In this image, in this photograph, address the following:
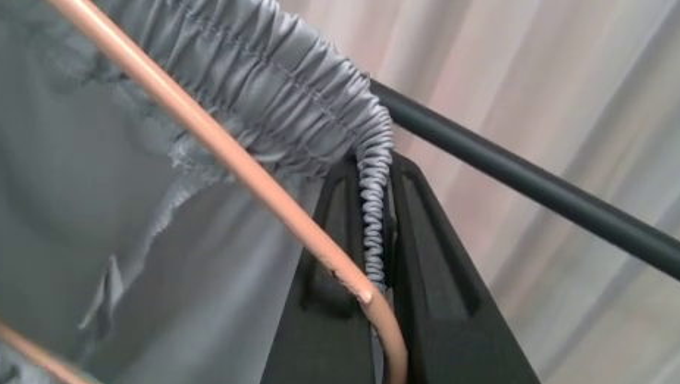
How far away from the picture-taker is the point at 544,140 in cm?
97.9

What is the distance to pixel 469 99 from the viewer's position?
1034mm

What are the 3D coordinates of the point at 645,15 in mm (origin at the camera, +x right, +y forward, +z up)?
(525, 818, 304)

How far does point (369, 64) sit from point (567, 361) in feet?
2.729

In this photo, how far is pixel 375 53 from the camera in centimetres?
111.0

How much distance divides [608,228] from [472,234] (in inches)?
30.95

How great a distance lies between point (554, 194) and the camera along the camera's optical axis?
37.6 centimetres

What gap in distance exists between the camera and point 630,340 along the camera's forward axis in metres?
1.020

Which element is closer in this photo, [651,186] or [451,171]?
[651,186]

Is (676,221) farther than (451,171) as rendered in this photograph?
No

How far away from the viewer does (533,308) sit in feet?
3.677

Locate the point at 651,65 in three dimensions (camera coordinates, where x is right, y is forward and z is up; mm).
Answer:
(548, 840, 223)

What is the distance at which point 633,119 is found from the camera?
88.1 centimetres

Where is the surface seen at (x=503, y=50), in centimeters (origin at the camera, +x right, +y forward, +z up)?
(32.7, 96.1, 28.6)

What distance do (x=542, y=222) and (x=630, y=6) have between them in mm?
454

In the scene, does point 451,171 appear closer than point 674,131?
No

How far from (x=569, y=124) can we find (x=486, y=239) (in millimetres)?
330

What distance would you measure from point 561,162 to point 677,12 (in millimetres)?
320

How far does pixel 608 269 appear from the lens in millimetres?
993

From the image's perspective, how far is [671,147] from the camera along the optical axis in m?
0.862

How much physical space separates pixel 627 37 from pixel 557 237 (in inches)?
16.68
